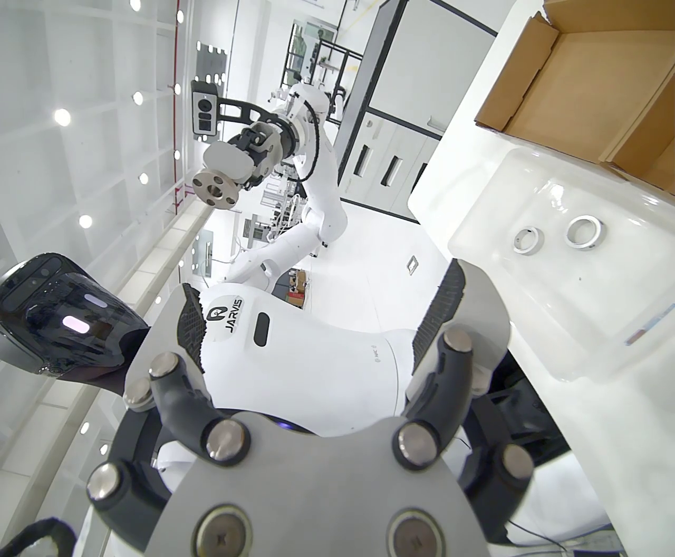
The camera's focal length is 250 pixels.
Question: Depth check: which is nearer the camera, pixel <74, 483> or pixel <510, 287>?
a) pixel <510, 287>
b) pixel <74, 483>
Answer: a

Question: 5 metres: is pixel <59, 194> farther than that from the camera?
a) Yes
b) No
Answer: b

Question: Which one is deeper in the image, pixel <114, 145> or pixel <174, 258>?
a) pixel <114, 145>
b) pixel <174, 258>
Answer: b

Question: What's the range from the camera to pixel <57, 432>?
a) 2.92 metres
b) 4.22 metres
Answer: a

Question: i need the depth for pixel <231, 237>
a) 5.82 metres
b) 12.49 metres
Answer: a

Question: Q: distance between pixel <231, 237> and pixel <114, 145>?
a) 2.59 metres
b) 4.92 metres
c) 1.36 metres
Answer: a

